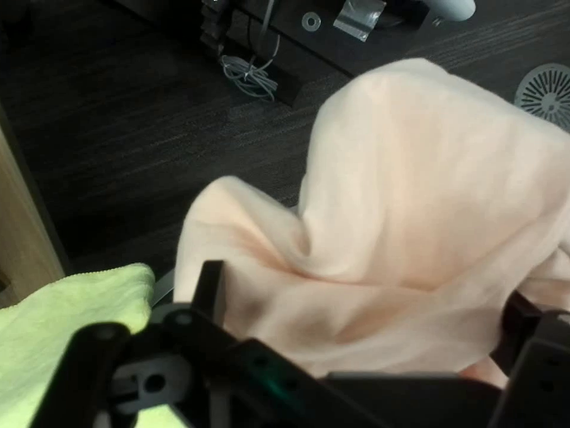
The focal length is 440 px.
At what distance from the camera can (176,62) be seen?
3.860ft

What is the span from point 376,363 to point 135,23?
4.030 ft

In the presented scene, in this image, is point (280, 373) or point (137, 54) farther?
point (137, 54)

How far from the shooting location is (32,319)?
1.007 ft

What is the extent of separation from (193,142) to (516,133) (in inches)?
44.76

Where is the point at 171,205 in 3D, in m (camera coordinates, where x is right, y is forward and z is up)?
(-0.325, 1.232, 0.023)

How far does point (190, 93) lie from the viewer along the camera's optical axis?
1.194m

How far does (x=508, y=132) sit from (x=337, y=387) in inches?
3.93

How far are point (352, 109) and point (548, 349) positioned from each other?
0.085m

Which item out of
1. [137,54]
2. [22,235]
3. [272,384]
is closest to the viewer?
[272,384]

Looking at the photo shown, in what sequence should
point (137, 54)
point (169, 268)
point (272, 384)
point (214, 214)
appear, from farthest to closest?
point (169, 268)
point (137, 54)
point (214, 214)
point (272, 384)

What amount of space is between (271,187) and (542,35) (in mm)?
855

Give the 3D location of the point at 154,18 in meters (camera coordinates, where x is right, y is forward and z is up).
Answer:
(-0.330, 1.080, 0.491)

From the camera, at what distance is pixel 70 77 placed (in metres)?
1.147

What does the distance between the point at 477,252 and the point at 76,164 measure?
4.025 ft

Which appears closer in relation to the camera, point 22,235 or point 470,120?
point 470,120

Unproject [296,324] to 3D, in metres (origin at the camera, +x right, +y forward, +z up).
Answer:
(0.004, 0.144, -0.037)

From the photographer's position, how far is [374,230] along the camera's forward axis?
147 millimetres

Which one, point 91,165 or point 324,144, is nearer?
point 324,144

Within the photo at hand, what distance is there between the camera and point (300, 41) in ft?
1.521

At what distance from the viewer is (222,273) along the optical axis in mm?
144

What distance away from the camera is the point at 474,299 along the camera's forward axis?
0.138 m

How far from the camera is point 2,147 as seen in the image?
48.4 centimetres
